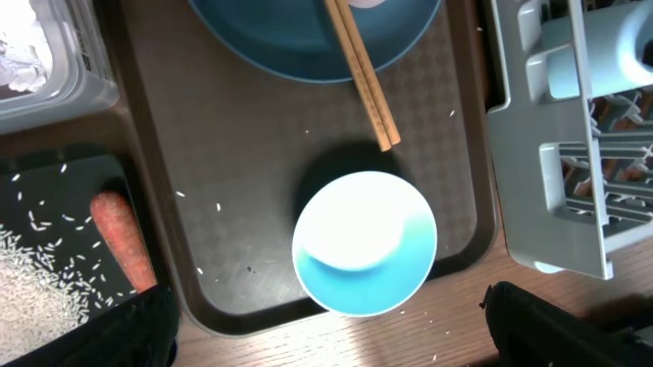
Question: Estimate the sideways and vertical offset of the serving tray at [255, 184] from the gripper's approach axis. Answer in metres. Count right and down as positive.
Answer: [-0.063, 0.055]

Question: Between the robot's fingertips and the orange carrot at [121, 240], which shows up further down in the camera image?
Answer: the robot's fingertips

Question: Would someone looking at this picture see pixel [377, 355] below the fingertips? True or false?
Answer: true

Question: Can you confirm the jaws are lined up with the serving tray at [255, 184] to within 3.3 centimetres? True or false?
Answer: false

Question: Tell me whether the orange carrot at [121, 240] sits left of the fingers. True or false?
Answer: true

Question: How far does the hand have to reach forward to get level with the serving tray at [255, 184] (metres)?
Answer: 0.188

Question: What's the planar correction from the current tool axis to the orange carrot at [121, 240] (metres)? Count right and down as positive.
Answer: [-0.157, 0.076]

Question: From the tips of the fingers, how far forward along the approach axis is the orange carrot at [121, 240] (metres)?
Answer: 0.135

